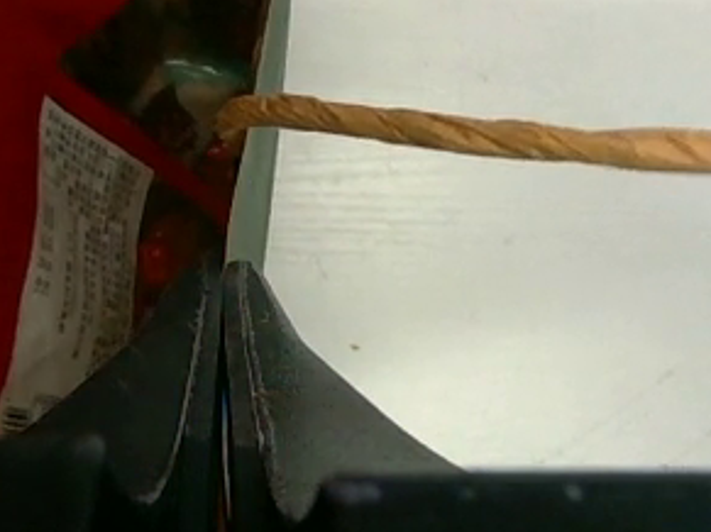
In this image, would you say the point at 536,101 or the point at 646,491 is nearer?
the point at 646,491

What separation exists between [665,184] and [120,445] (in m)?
0.374

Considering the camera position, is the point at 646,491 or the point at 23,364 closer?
the point at 646,491

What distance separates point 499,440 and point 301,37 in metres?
0.183

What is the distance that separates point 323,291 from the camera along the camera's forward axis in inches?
15.53

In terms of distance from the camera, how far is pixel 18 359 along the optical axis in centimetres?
15.7

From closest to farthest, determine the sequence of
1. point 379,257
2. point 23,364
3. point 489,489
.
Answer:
point 489,489 → point 23,364 → point 379,257

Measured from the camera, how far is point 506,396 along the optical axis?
0.403 metres

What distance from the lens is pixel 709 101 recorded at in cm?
42.5

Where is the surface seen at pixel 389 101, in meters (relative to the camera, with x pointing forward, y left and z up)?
(0.403, -0.014, 0.069)

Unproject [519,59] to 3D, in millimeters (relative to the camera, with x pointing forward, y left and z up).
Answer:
(414, -69, 88)

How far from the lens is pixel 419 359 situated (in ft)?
1.310

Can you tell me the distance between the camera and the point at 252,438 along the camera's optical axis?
86mm

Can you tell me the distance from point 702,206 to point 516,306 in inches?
3.60

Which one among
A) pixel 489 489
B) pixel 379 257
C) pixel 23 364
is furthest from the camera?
pixel 379 257

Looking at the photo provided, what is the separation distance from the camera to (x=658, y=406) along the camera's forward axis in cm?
41.1

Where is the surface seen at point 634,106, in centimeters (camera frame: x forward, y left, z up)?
(42.0, -11.7, 6.9)

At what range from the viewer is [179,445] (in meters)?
0.082

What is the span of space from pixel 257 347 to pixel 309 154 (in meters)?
0.292

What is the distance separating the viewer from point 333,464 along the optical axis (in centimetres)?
8.0

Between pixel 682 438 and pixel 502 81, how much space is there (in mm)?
161

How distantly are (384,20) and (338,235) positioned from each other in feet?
0.311
